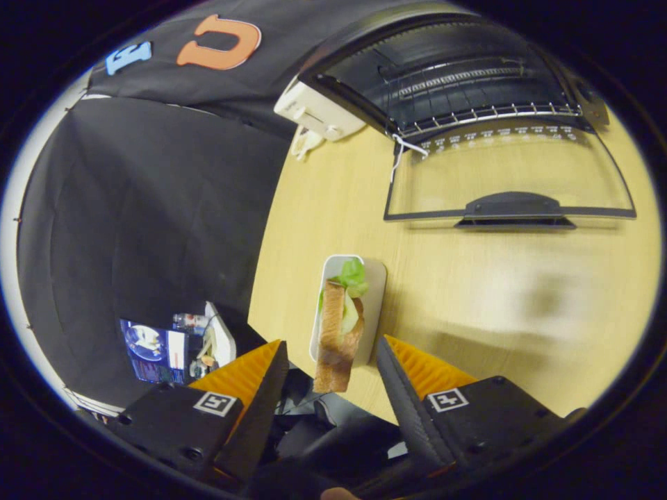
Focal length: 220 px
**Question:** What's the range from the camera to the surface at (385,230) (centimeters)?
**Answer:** 30.3 cm.

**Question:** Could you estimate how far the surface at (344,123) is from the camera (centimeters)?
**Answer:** 33.0 cm.

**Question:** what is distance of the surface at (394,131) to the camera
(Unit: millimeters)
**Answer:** 252 mm.

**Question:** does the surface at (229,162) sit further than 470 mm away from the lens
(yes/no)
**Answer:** Yes.

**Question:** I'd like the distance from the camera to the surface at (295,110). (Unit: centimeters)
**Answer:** 28.9 cm.

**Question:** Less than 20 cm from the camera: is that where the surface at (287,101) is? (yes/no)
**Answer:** No.

